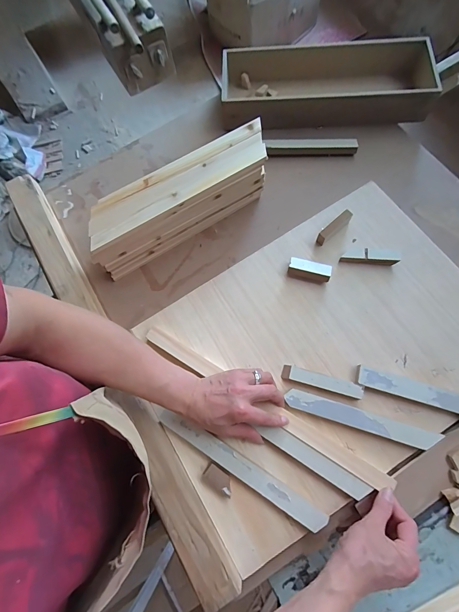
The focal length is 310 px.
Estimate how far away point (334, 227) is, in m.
0.575
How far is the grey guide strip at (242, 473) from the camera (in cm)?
48.3
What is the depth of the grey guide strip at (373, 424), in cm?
48.8
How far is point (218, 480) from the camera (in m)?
0.477
